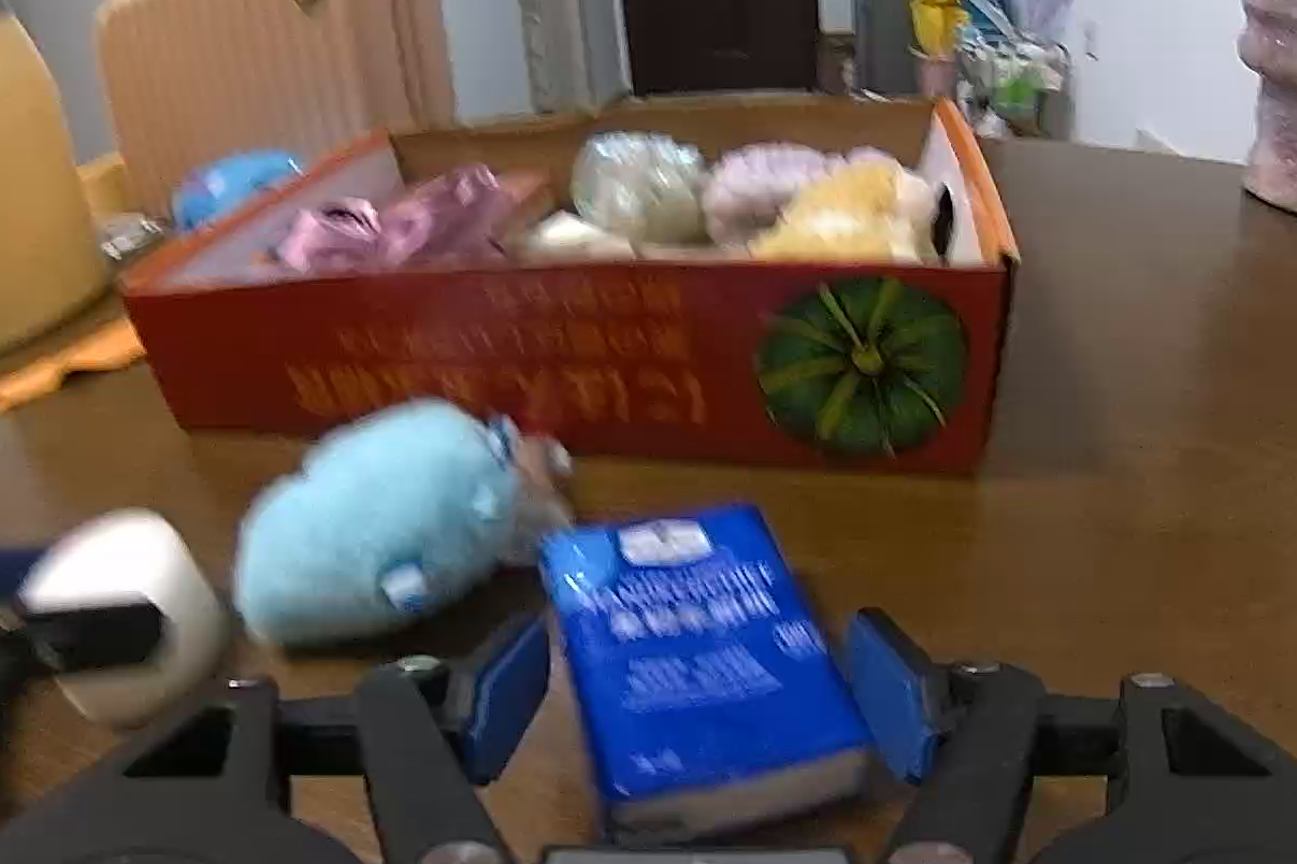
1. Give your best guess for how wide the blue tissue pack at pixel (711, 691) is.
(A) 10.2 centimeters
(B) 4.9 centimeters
(B) 4.9 centimeters
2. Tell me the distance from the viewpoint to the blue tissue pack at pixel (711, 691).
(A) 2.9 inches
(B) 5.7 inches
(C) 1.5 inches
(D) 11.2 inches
(B) 5.7 inches
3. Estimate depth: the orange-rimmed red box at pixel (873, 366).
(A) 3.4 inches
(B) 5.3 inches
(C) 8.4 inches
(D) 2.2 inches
(C) 8.4 inches
